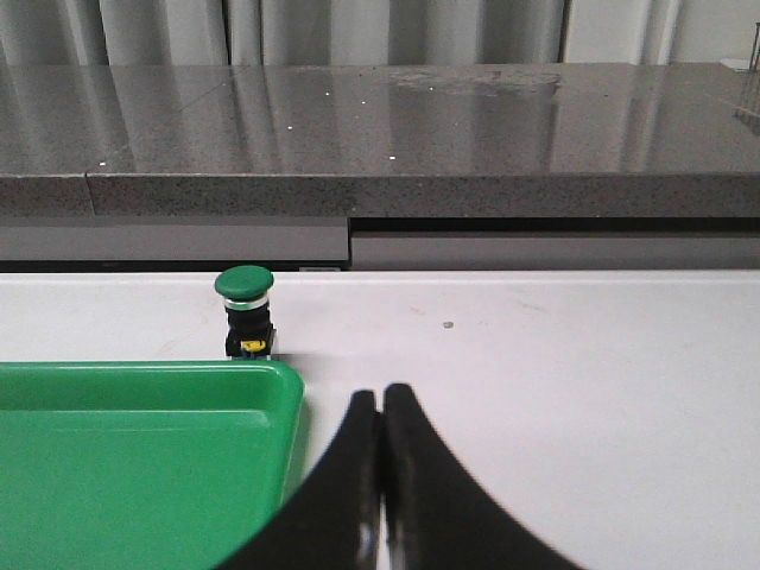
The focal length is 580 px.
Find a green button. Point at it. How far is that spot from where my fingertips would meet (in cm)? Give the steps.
Where the fingertips would meet: at (391, 431), depth ~ 11.7 cm
Green button: at (244, 282), depth ~ 38.3 cm
Forward = object depth - fingertip depth = 38.3 - 11.7 = 26.6 cm
Right of the fingertips ~ -9.0 cm
Down from the fingertips ~ -2.5 cm
Distance = sqrt(forward**2 + right**2 + down**2) = sqrt(26.6**2 + (-9.0)**2 + (-2.5)**2) = 28.2 cm
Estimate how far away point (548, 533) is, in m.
0.303
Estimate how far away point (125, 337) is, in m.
0.466
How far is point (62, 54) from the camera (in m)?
1.101
